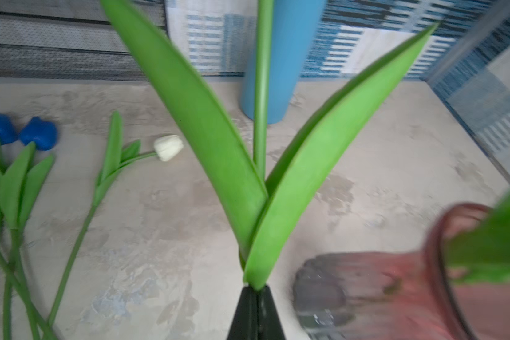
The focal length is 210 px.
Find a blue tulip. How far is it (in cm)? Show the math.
Position in the image: (40, 131)
Edges: (35, 144), (44, 120)
Apparent size = √((44 - 35)² + (144 - 120)²) = 26 px
Real size ≈ 3.5 cm
Distance = focal length × real size / apparent size = 210 × 3.5 / 26 = 28.3 cm
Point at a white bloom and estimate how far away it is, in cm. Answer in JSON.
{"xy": [169, 144], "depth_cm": 31.7}
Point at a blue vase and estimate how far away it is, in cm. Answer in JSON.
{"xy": [296, 14], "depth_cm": 26.3}
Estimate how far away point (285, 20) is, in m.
0.270
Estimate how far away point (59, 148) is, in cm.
30.8
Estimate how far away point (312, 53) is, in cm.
50.8
